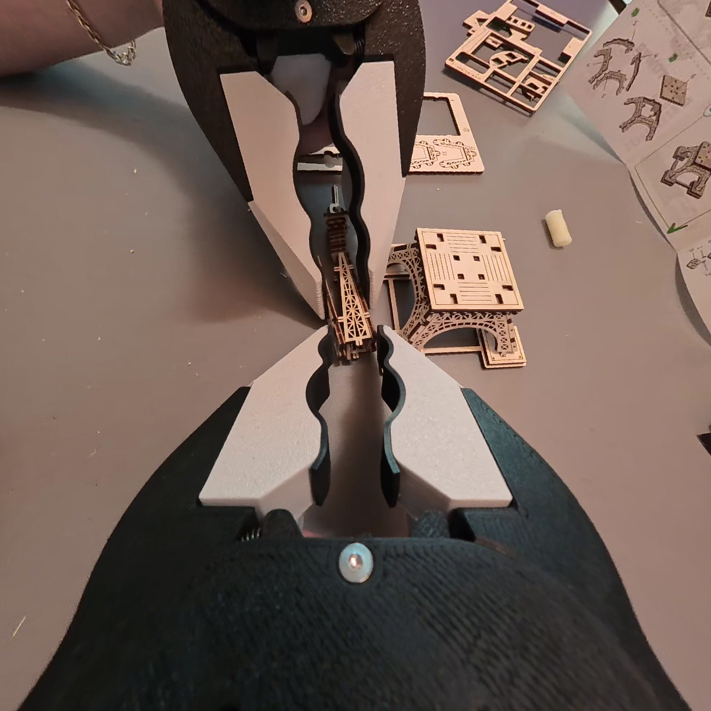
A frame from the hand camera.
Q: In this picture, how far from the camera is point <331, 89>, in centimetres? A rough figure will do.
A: 14 centimetres
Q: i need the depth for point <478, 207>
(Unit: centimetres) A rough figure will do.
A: 21 centimetres
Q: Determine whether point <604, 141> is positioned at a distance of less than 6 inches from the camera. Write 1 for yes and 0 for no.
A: 0
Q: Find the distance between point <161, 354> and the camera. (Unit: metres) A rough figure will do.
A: 0.16 metres
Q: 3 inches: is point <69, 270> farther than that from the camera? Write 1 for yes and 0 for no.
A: 1
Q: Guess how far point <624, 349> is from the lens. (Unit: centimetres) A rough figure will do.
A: 18 centimetres
